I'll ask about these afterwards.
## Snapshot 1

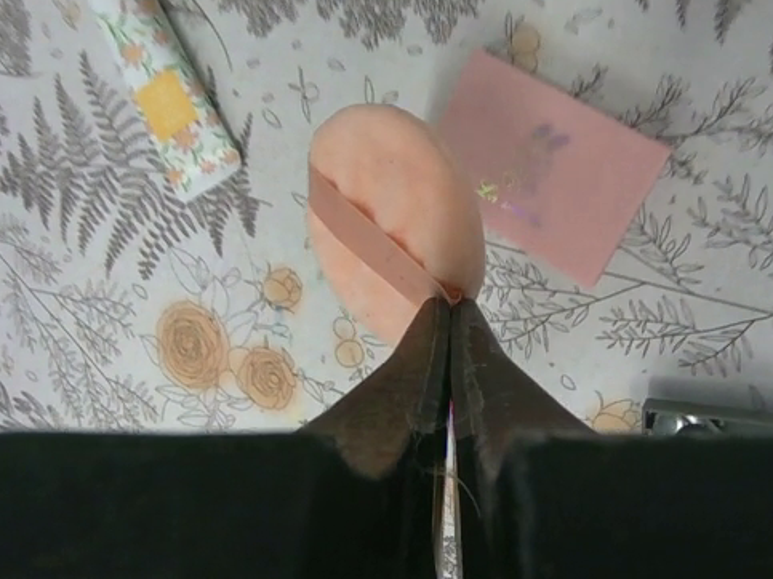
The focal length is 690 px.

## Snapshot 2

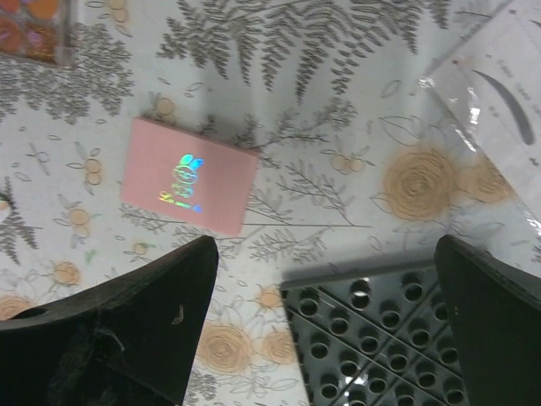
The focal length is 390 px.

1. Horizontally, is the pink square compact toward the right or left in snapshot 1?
Right
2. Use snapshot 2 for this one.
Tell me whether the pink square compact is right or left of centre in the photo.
Left
